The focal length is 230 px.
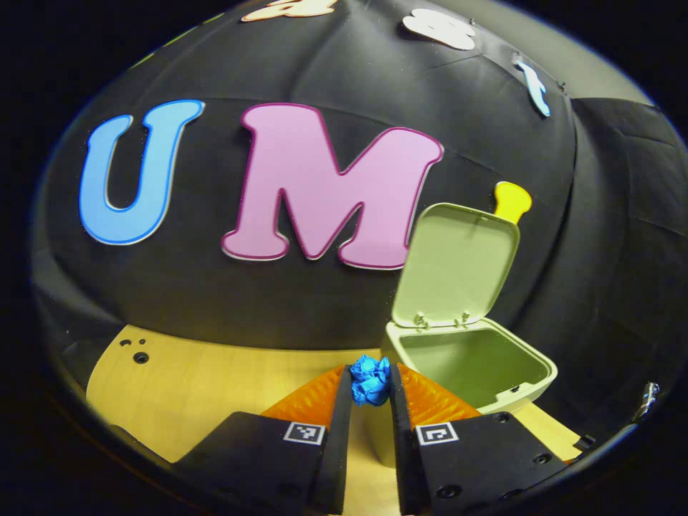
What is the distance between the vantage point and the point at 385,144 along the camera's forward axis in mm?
345

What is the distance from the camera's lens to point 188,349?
0.477m

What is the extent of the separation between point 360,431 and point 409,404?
395 millimetres

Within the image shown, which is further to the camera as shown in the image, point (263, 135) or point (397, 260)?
point (397, 260)

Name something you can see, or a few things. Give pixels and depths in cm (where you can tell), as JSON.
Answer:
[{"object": "blue crumpled paper", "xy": [370, 379], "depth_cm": 11.9}, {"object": "pale green bin", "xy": [474, 365]}]

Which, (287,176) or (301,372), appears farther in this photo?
(301,372)

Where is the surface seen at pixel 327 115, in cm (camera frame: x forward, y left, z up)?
(31.5, 3.5, 26.9)

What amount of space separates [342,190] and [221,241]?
238 millimetres

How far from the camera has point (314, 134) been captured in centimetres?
32.4

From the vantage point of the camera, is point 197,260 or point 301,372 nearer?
point 197,260

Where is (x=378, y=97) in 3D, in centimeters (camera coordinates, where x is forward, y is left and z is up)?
(31.1, -5.1, 32.4)

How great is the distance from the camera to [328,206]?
0.378 metres

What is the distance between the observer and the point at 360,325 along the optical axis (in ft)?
1.651

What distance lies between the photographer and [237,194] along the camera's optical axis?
0.347 meters

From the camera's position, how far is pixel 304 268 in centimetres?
42.5

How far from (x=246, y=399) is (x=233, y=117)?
0.610 metres

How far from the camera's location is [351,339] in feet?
1.725

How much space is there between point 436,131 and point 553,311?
27.39 inches
